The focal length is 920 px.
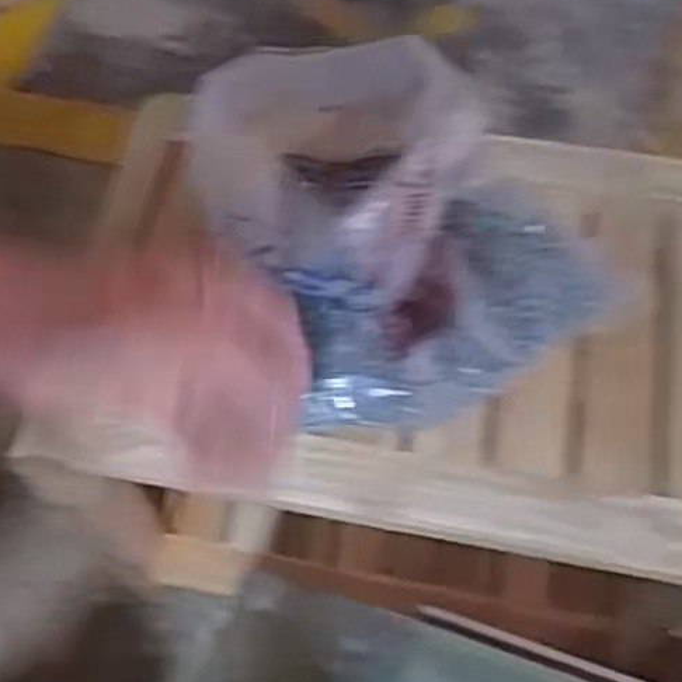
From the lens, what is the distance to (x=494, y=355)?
587 mm

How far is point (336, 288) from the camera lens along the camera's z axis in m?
0.523

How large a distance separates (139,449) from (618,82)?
101.6 centimetres

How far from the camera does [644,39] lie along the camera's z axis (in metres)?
1.332

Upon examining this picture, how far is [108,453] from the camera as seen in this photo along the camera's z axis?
577 millimetres

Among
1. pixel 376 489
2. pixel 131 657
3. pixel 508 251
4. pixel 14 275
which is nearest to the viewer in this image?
pixel 14 275

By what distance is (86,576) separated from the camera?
0.971m

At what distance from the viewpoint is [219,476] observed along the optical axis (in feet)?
1.877

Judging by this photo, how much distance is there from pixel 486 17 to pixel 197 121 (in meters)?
0.782

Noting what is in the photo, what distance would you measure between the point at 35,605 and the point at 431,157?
26.42 inches

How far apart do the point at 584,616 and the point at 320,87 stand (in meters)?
0.527

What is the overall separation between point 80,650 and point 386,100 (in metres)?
0.634

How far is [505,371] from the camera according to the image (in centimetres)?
58.8

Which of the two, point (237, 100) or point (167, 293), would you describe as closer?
point (167, 293)

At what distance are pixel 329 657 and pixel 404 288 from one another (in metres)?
0.218

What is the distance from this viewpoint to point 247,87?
2.181ft

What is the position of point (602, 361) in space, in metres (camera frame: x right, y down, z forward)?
(0.166, 0.013, 0.594)

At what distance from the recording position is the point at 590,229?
64.8cm

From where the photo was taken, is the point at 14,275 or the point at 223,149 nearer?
the point at 14,275

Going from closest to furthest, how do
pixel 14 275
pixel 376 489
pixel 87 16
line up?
1. pixel 14 275
2. pixel 376 489
3. pixel 87 16

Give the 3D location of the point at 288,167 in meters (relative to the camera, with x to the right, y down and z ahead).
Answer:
(-0.038, -0.125, 0.663)

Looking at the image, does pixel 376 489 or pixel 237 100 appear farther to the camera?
pixel 237 100

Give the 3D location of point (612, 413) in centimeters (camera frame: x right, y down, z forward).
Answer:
(17.1, 4.5, 59.0)
